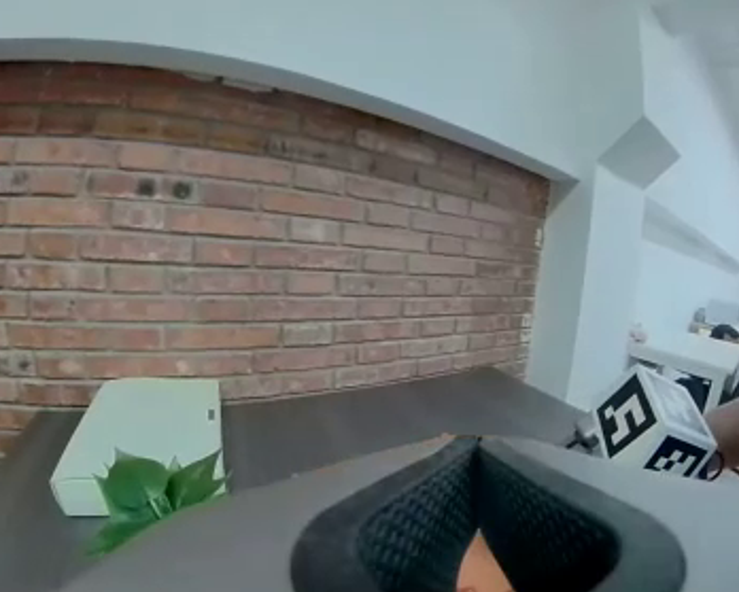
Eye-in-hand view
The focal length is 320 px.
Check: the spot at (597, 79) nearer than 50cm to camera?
nope
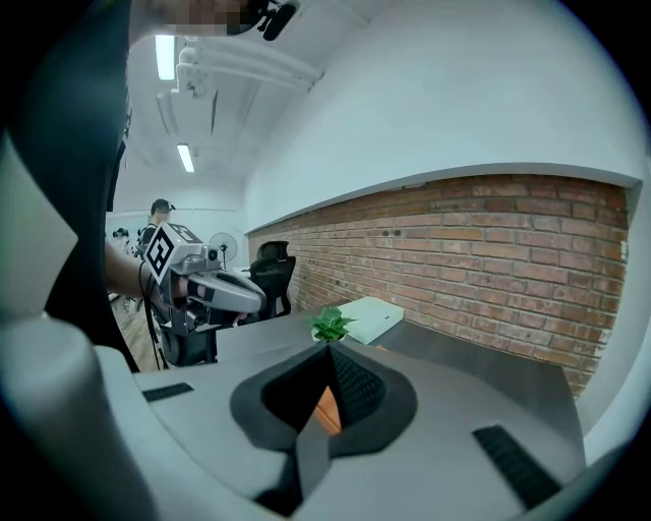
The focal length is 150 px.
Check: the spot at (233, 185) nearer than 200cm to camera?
nope
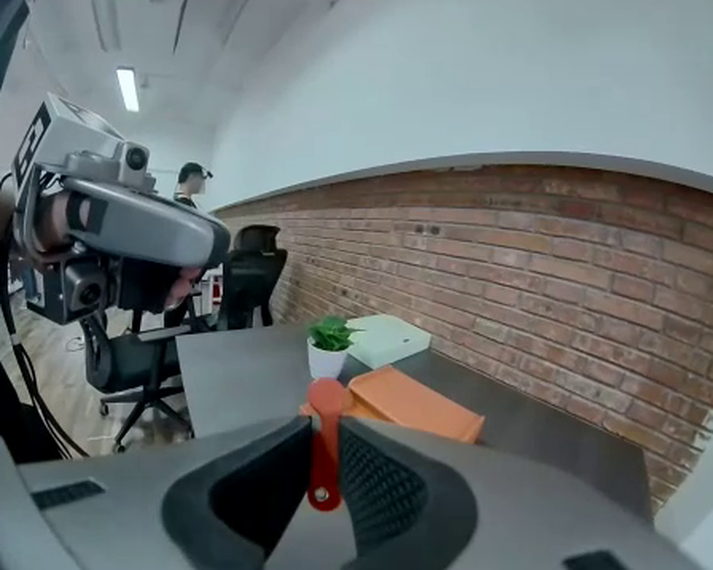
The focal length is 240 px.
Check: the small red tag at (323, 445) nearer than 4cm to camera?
nope
